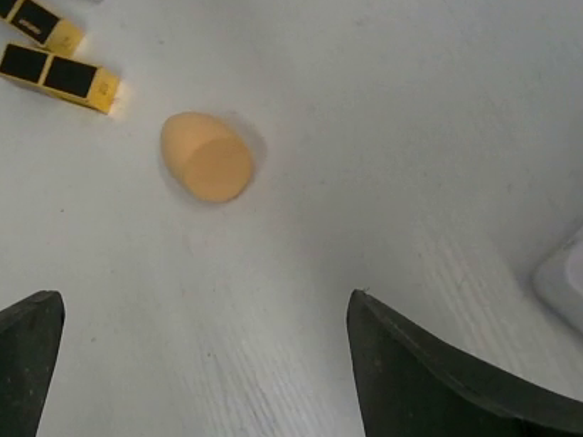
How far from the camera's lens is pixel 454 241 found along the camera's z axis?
272 millimetres

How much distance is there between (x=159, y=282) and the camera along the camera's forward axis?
0.304 metres

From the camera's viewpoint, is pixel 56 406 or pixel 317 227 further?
pixel 56 406

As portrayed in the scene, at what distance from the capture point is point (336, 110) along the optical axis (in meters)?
0.294

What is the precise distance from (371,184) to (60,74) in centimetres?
18.6

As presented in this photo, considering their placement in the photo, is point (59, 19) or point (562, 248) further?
point (59, 19)

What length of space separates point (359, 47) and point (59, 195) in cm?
19.2

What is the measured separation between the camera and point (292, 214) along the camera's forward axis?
0.292 metres

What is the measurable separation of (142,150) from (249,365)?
0.136 metres

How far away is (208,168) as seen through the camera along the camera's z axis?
0.276m

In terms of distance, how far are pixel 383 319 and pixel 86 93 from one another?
0.247 meters

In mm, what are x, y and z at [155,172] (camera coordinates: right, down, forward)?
(-78, -26, 313)

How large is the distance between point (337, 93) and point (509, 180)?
9.3 centimetres

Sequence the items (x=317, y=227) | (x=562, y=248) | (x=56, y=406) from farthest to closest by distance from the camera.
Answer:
(x=56, y=406), (x=317, y=227), (x=562, y=248)

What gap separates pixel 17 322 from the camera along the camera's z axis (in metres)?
0.112

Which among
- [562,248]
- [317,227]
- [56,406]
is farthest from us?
[56,406]

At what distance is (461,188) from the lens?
10.80 inches

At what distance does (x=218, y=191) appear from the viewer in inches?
11.21

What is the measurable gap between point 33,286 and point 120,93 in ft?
0.421

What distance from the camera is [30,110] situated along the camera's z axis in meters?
0.339

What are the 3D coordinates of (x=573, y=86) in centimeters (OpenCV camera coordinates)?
(12.7, -6.0, 26.9)

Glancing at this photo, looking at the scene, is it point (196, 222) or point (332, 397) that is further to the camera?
point (196, 222)

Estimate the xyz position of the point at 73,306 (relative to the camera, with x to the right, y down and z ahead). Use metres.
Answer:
(-0.129, 0.052, 0.315)
